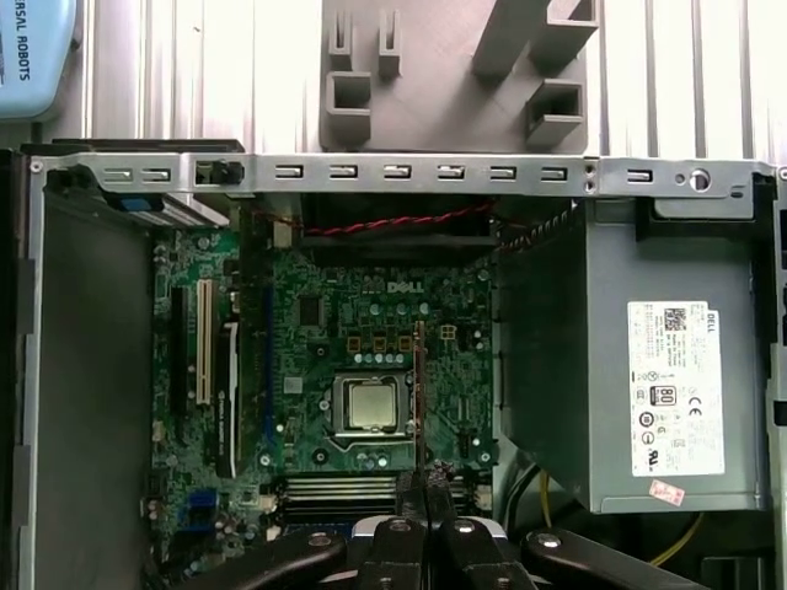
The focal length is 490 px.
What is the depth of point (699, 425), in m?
0.216
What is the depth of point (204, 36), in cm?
37.2
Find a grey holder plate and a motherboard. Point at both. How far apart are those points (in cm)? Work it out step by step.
Grey holder plate: pixel (411, 82), depth: about 37.1 cm
Motherboard: pixel (285, 424), depth: about 34.7 cm
Gap across the image: about 27.1 cm
Depth gap = 37.1 - 34.7 = 2.4 cm
Straight-line distance = sqrt(gap across the image^2 + depth gap^2) = sqrt(27.1^2 + 2.4^2) = 27.2 cm
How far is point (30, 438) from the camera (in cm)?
19.5
